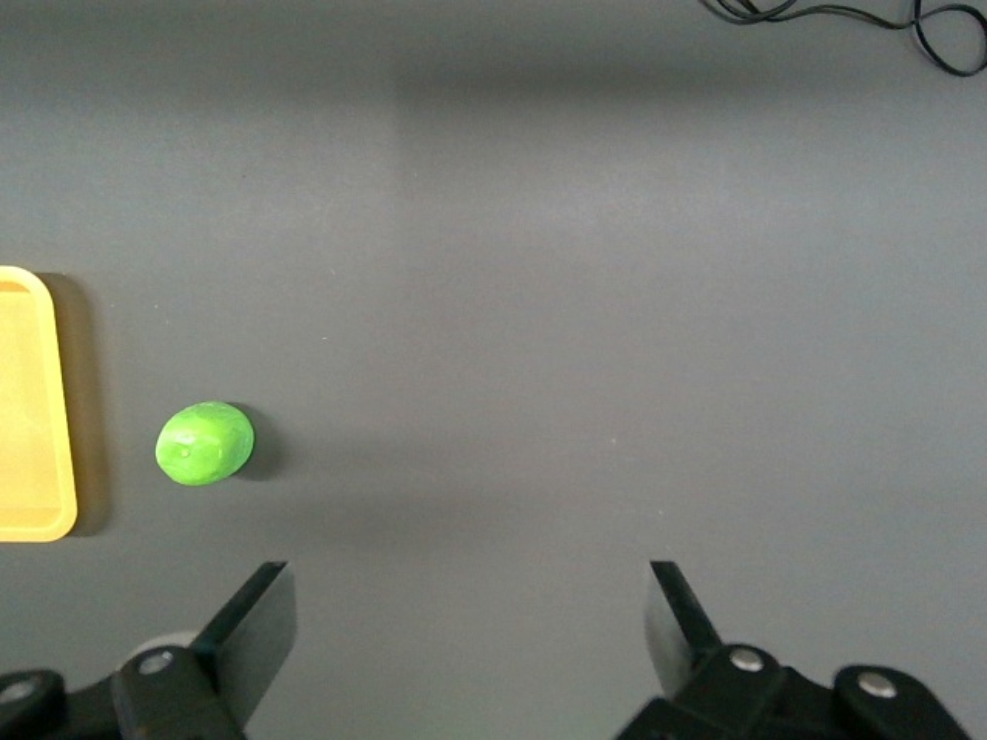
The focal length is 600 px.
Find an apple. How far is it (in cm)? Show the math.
Position in the image: (205, 444)
Endpoints: (187, 407), (222, 479)
Apparent size = sqrt((222 - 187)^2 + (479 - 407)^2) = 80 px
Physical size ≈ 7.2 cm
Distance from the camera = focal length * physical size / apparent size = 600 * 7.2 / 80 = 54.0 cm
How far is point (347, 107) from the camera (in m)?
0.533
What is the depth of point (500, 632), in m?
0.610
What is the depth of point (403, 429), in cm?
57.9
